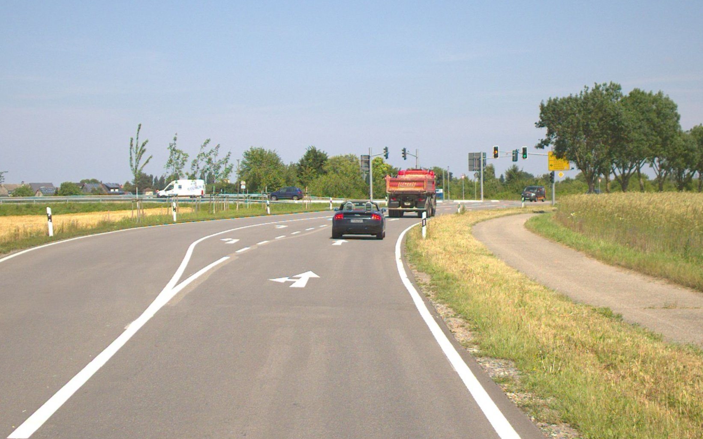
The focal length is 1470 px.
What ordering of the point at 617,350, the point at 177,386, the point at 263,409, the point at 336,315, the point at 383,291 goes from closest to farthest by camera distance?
the point at 263,409 → the point at 177,386 → the point at 617,350 → the point at 336,315 → the point at 383,291

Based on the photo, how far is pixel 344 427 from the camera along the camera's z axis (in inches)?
375

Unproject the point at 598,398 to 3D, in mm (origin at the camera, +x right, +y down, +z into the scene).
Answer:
(1744, 1258, 10415)

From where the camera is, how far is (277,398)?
1076 cm

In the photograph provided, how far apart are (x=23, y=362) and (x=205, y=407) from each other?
10.2 feet

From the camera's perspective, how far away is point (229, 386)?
36.8 feet

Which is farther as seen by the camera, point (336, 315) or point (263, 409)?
point (336, 315)

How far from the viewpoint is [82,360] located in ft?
42.8

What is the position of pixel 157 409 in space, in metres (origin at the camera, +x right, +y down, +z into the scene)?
(-1.37, 1.33, 10.33)

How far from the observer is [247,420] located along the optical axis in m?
9.69

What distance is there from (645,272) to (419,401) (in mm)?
20859

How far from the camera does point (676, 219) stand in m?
39.7

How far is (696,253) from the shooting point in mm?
31161

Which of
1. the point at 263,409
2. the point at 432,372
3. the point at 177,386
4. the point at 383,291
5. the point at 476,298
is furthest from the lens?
the point at 383,291

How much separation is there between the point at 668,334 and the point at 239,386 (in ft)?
22.7

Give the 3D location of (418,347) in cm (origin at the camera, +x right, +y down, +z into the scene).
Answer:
(66, 126, 1453)

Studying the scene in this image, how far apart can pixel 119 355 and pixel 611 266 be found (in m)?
21.1

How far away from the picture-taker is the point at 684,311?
68.8 feet

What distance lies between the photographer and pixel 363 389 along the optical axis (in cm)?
1135

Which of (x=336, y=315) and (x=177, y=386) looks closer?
(x=177, y=386)

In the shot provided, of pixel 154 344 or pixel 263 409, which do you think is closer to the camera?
pixel 263 409

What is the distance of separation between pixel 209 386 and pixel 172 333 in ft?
13.5

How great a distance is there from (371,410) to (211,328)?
6136 millimetres
